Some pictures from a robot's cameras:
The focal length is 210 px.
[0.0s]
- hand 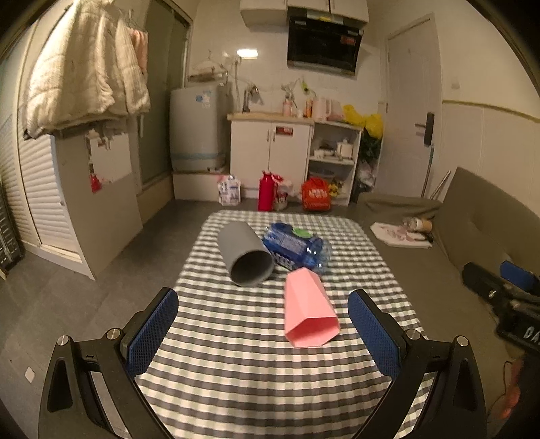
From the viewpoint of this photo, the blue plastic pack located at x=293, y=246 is 0.33 metres away.
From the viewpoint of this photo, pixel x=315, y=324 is 0.23 metres away.
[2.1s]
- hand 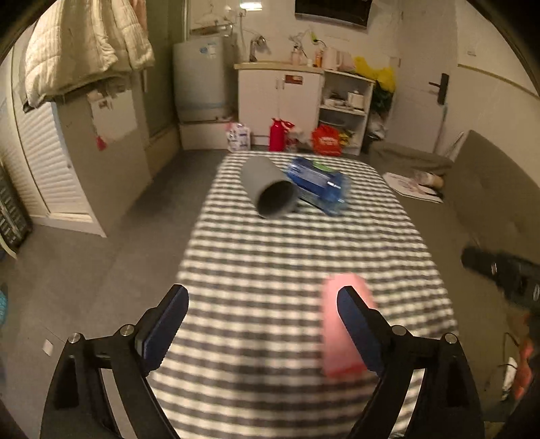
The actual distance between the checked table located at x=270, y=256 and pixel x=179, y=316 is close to 0.19 metres.
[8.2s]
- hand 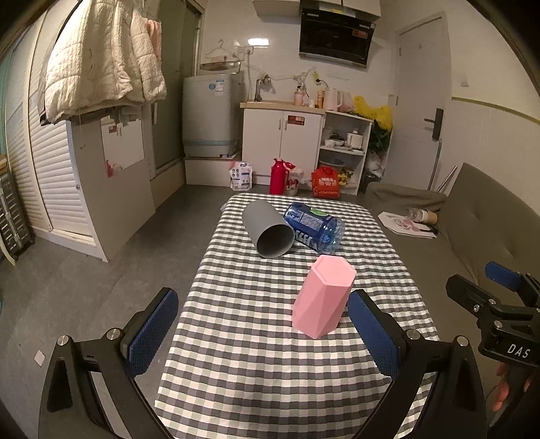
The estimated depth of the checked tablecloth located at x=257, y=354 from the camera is 0.22 metres.
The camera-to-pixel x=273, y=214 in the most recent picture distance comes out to 0.36 metres.
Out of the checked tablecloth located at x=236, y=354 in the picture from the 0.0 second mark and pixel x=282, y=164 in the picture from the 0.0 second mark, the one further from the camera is pixel x=282, y=164 in the picture from the 0.0 second mark.
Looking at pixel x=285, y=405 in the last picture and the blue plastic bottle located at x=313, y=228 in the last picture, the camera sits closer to pixel x=285, y=405 in the last picture.
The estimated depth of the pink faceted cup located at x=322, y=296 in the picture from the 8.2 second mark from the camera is 0.21 metres.
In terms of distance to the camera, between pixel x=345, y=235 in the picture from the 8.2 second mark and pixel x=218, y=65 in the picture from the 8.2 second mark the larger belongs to pixel x=218, y=65 in the picture from the 8.2 second mark.
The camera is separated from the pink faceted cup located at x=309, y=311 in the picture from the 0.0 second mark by 0.21 metres.
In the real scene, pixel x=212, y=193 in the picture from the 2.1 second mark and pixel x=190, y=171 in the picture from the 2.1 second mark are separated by 1.26 metres, point to point.
